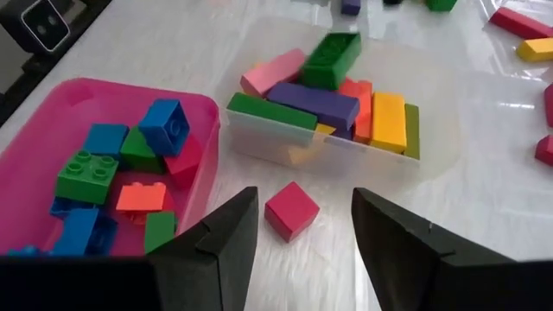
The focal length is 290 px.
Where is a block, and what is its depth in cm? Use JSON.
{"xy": [290, 210], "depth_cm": 21.1}
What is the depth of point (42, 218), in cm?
20.9
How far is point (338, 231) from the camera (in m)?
0.234
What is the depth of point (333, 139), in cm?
20.4
